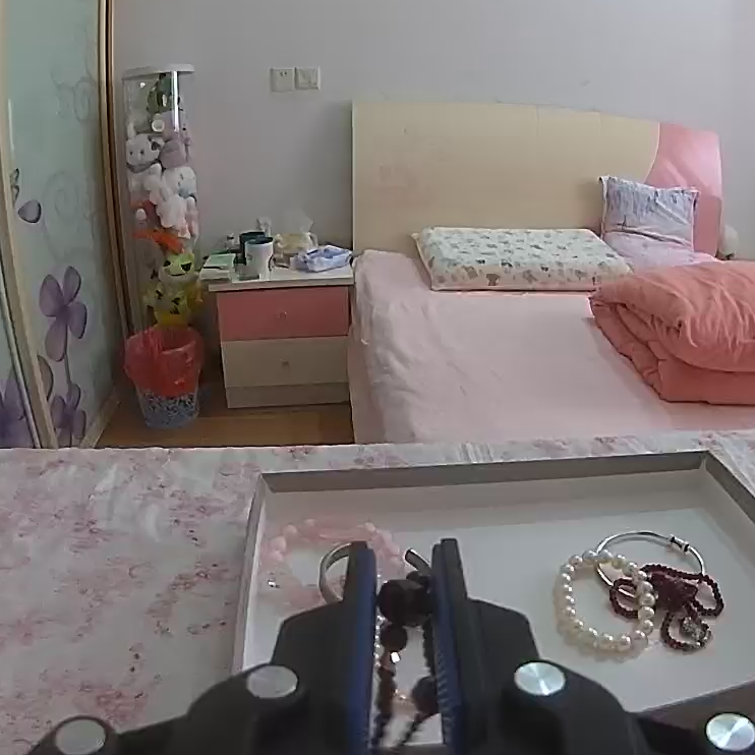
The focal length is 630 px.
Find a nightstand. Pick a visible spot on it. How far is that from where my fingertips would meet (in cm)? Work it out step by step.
Where the fingertips would meet: pixel (402, 571), depth ≈ 13.1 cm
Nightstand: pixel (284, 326), depth ≈ 198.9 cm
Ahead = object depth - fingertip depth = 198.9 - 13.1 = 185.8 cm
Right of the fingertips ≈ -38.5 cm
Down from the fingertips ≈ -30.1 cm
Total distance = sqrt(ahead^2 + right^2 + down^2) = sqrt(185.8^2 + (-38.5)^2 + (-30.1)^2) = 192.1 cm
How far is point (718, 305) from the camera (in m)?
1.20
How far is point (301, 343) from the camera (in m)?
2.02
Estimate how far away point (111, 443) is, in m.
1.88
